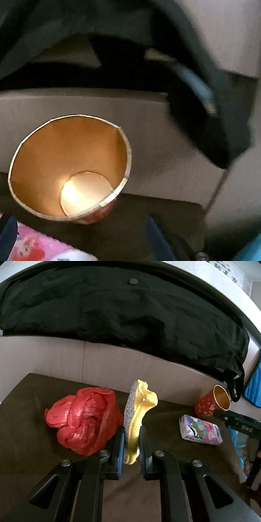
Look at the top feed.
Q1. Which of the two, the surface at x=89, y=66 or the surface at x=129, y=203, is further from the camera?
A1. The surface at x=129, y=203

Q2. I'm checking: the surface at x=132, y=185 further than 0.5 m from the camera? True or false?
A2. False

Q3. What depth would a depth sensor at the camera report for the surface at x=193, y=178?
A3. About 0.18 m

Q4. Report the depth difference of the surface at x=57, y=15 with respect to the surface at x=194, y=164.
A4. About -0.06 m

